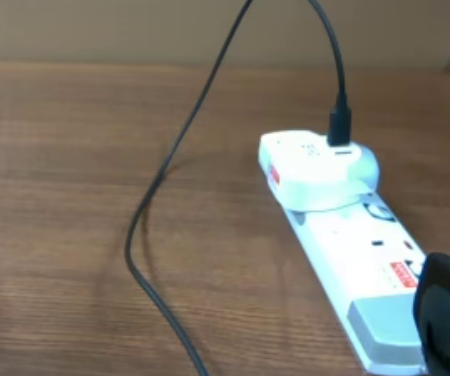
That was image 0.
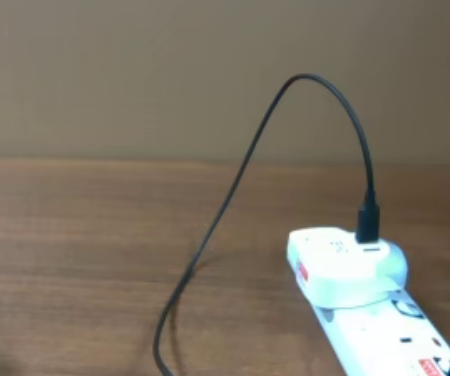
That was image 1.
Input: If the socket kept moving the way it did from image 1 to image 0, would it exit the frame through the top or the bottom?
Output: The top
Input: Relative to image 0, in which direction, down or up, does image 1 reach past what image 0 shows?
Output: Up
